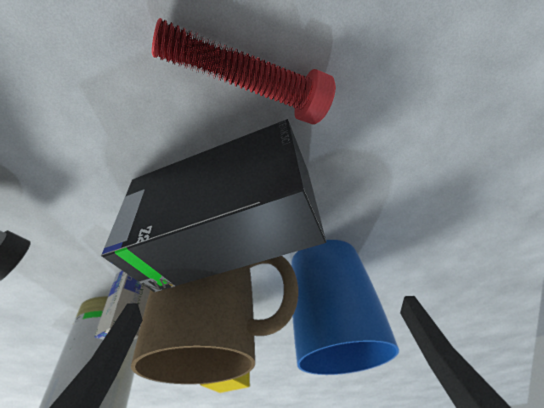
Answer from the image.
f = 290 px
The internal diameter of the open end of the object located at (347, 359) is 2.8 inches.
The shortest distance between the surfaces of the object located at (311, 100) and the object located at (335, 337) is 4.8 inches.
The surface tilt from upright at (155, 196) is 0 degrees.
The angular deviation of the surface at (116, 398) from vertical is 0 degrees.
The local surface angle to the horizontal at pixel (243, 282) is 88 degrees.
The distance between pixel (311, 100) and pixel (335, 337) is 5.8 inches.
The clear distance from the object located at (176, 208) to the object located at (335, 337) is 2.9 inches.
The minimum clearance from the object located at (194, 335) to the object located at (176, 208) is 0.4 inches.
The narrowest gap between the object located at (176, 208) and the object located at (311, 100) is 0.3 inches.
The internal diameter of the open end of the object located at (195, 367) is 2.8 inches.
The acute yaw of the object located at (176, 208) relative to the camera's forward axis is 73 degrees.
